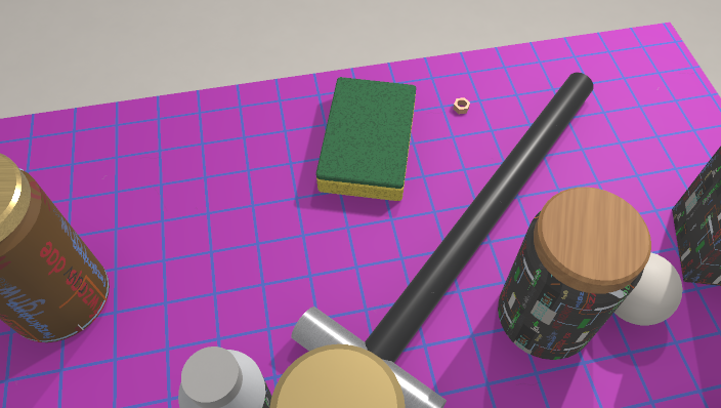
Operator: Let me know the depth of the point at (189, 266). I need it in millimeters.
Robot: 482
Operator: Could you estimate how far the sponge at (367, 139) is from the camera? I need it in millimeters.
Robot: 513
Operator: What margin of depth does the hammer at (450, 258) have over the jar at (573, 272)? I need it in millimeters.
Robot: 115
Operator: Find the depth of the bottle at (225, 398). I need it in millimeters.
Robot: 335
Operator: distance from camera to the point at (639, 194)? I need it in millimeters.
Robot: 512
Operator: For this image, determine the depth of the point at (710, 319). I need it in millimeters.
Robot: 453
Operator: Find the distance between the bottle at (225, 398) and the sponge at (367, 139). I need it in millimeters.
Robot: 248
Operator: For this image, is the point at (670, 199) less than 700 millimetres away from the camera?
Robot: Yes
